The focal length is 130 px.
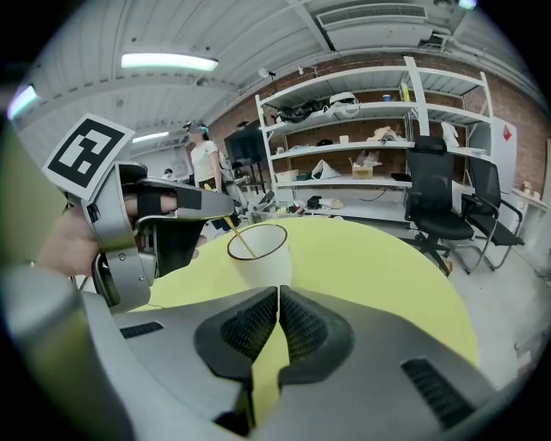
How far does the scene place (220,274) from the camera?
0.259 meters

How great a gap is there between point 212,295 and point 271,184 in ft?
9.715

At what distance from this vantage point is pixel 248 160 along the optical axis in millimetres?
2561

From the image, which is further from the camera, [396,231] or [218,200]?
[396,231]

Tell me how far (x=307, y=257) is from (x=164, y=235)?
0.243 m

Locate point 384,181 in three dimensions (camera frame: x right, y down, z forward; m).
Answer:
(1.254, -0.487, 1.236)

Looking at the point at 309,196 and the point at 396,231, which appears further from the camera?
the point at 309,196

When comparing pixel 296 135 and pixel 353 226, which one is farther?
pixel 296 135

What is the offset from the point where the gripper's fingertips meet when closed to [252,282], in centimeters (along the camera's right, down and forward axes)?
(-2.5, 2.4, 5.3)

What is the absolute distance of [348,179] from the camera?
1526 millimetres

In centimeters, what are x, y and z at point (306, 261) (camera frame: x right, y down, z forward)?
(5.8, 7.8, 25.4)

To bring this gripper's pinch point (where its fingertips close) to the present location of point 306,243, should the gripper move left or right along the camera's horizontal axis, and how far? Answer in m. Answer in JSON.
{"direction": "right", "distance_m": 0.078}

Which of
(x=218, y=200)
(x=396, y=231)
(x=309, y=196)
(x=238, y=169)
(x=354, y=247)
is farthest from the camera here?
(x=238, y=169)

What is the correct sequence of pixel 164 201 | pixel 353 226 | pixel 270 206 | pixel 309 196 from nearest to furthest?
pixel 164 201
pixel 353 226
pixel 270 206
pixel 309 196

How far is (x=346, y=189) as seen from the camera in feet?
6.941

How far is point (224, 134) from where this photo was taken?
10.341ft

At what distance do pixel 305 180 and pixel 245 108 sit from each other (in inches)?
96.04

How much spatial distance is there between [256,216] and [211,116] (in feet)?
12.027

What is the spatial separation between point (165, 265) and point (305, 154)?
263.3 cm

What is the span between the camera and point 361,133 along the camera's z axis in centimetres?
161.4

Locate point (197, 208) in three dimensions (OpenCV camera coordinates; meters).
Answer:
(-0.080, -0.014, 0.119)

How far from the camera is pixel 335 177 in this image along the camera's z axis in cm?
173.2

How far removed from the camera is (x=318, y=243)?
11.71 inches

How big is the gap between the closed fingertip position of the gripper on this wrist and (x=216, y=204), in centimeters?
10.2

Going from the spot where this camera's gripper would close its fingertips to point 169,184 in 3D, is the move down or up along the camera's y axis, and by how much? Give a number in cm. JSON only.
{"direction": "up", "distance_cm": 8.8}

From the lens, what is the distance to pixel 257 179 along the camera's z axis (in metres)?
2.957

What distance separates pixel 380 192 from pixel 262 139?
2.264m
